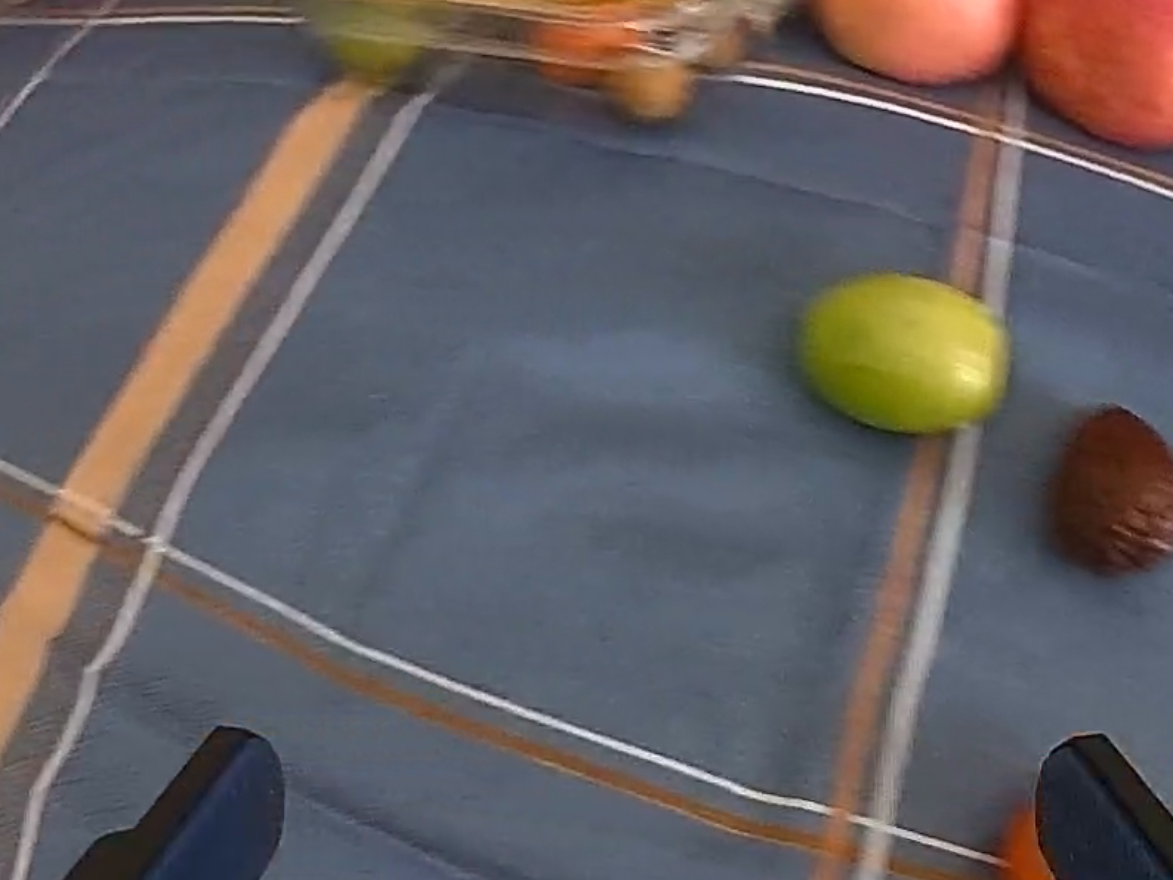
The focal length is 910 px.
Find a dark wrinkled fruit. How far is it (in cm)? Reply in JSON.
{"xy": [1117, 491], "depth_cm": 19.0}
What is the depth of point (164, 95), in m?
0.310
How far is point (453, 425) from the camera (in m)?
0.232
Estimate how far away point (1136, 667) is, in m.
0.193
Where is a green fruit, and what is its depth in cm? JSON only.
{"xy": [903, 352], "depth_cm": 20.4}
